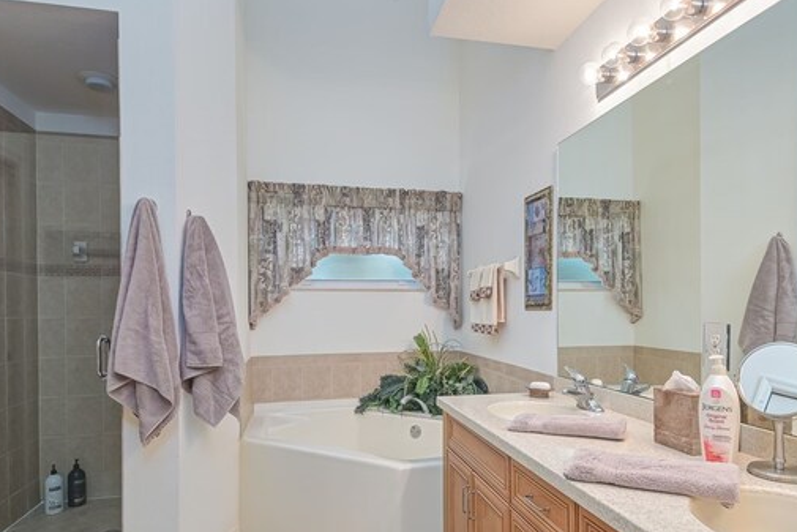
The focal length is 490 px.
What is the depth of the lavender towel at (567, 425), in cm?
154.9
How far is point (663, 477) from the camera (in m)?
1.06
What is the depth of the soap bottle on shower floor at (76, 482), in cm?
300.2
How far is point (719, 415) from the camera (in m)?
1.19
